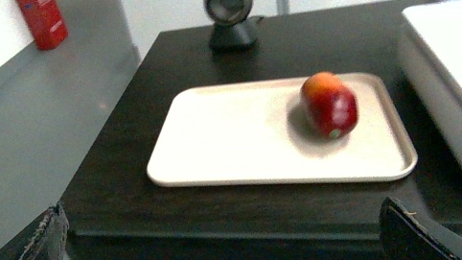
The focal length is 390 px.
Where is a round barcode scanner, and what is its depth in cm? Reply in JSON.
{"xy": [227, 1], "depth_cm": 71.4}
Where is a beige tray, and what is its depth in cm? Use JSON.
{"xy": [236, 133], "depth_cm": 52.6}
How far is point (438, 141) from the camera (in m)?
0.430
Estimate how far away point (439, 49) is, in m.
0.426
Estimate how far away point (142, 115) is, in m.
0.626
